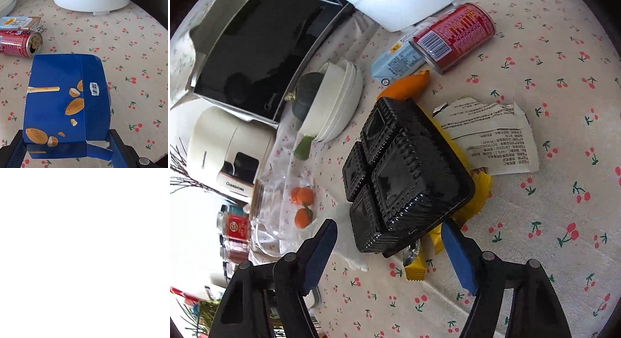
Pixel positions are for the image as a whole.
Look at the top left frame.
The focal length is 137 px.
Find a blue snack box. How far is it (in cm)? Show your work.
Pixel: (65, 105)
Opposite edges: (25, 105), (110, 107)
Size in the image = √((110 - 25)² + (107 - 105)²) = 85 px
Real size ≈ 6.6 cm
Distance from the camera = focal length × real size / size in the image = 137 × 6.6 / 85 = 10.6 cm
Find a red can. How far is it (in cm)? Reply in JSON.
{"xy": [18, 43], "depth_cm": 20.9}
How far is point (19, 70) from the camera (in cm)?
22.2
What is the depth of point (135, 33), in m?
0.231
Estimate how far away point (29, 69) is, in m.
0.218
